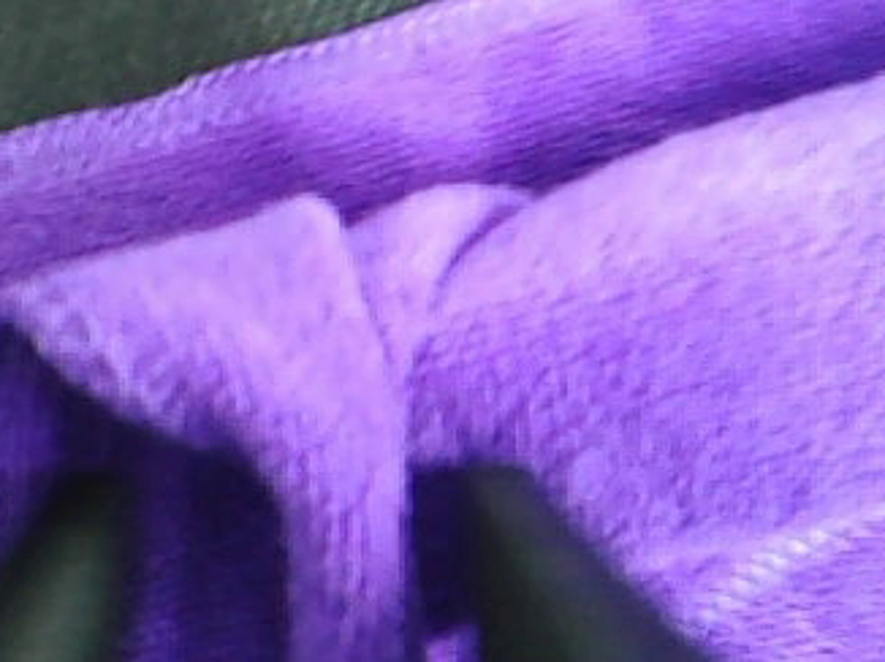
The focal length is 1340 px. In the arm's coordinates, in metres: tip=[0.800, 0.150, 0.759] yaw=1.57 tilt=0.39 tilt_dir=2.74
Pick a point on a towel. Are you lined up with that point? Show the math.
Towel: pixel (818, 364)
Where the gripper would land: (289, 569)
Error right in the picture ≈ 0.047 m
Error up in the picture ≈ 0.019 m
Picture right, in the arm's axes = (cos(yaw), sin(yaw)) = (cos(1.57), sin(1.57)) = (0.001, 1.000)
Picture up, in the arm's axes = (-sin(yaw), cos(yaw)) = (-1.000, 0.001)
Move = error right × picture right + error up × picture up = 0.047 × (0.001, 1.000) + 0.019 × (-1.000, 0.001) = (-0.019, 0.047) m
Goal = tip + move = (0.800, 0.150) + (-0.019, 0.047) = (0.781, 0.197) m
Distance to move = √((-0.019)² + 0.047²) = 0.051 m
Lined up (within 0.02 m)? 0.051 ≥ 0.02, so no
